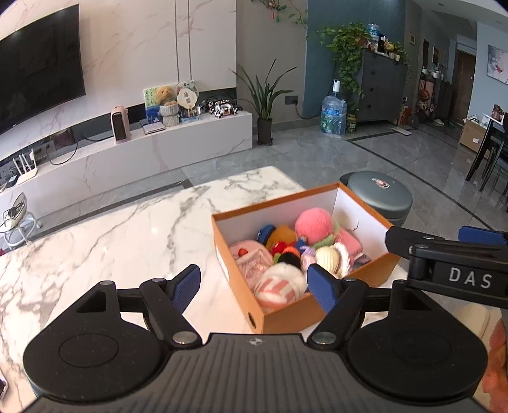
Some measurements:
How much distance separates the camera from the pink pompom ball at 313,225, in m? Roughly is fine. 0.45 m
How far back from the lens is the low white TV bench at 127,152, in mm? 1380 mm
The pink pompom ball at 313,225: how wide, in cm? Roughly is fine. 8 cm
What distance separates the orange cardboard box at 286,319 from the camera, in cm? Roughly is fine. 29 cm
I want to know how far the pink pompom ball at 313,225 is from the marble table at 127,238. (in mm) 433 mm
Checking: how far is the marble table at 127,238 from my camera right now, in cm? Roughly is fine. 52 cm
